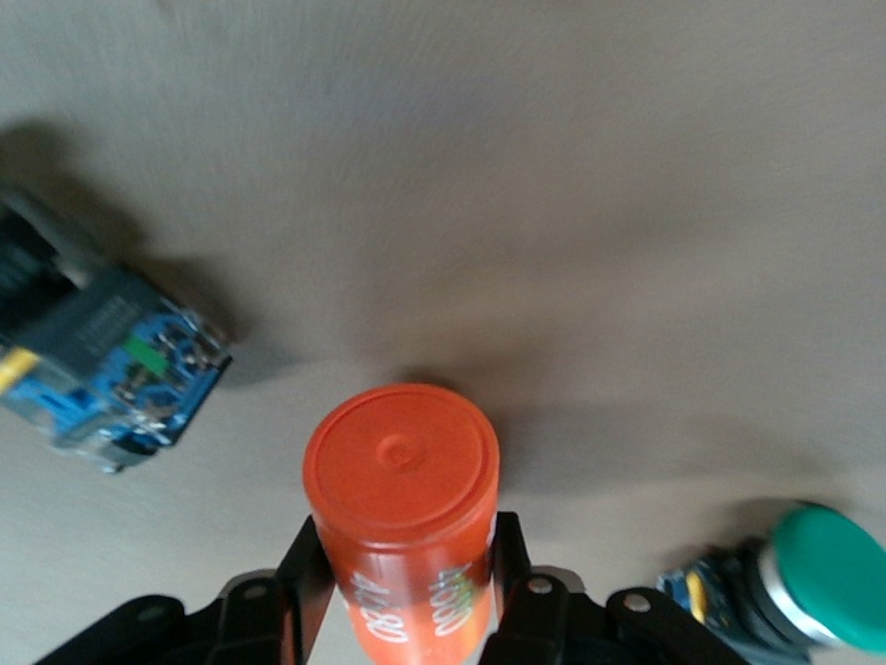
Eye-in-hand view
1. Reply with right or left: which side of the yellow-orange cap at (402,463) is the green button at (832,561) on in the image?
Right
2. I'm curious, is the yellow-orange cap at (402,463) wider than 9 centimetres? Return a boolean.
False
